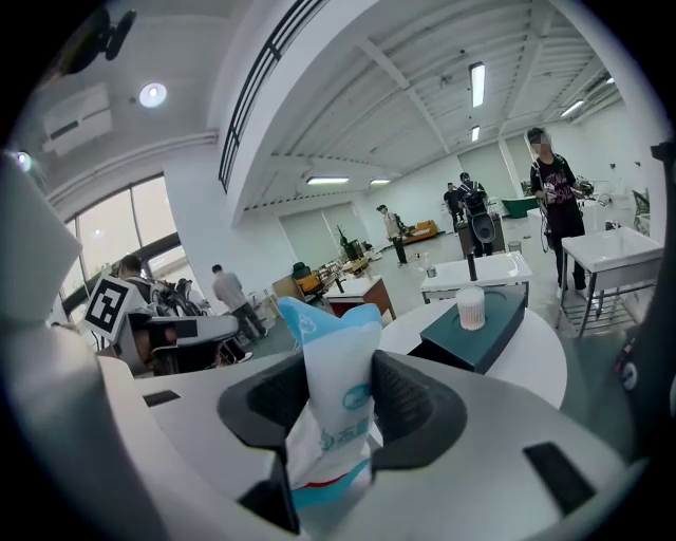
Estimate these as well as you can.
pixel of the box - [482, 327]
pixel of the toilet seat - not in frame
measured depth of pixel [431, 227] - 17.4 ft
